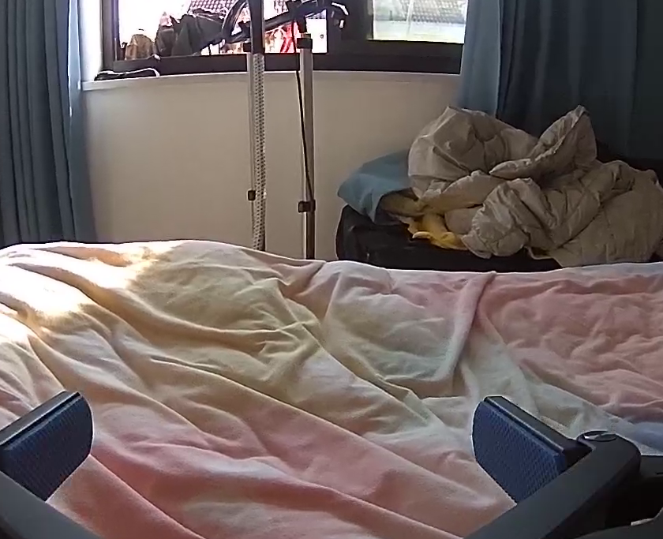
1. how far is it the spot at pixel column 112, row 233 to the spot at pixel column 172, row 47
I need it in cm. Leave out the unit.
68.4
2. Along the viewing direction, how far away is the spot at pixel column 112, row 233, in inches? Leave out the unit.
72.5
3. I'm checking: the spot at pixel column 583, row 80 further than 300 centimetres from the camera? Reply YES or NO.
NO
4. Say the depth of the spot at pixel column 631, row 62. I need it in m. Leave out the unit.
1.619
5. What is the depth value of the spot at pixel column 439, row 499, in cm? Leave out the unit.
31.4
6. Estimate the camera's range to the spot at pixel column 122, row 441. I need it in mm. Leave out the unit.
359
